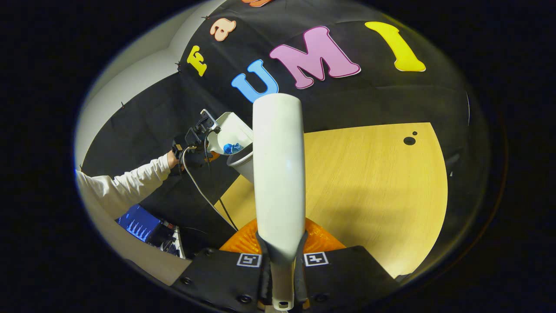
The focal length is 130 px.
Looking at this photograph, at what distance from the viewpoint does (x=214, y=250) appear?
0.199ft

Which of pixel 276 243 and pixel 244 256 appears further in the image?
pixel 276 243

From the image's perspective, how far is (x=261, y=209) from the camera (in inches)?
3.67

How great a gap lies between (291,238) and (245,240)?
0.037 meters

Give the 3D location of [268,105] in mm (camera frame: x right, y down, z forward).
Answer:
(-7, -53, 90)

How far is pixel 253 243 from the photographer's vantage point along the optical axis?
8.4 cm

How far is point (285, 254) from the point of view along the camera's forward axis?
88 millimetres

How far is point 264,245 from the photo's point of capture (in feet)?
0.266

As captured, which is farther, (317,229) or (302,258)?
(317,229)

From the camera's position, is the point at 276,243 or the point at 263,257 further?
the point at 276,243

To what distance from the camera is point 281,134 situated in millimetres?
89

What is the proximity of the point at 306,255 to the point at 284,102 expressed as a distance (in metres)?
0.123

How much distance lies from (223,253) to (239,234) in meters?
0.036

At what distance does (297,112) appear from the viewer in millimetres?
95

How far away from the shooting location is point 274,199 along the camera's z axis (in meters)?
0.089

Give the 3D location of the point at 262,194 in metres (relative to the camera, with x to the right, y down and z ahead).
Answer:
(-0.012, 0.022, 0.092)

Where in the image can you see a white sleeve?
(126,184)

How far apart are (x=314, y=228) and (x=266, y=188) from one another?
0.213ft
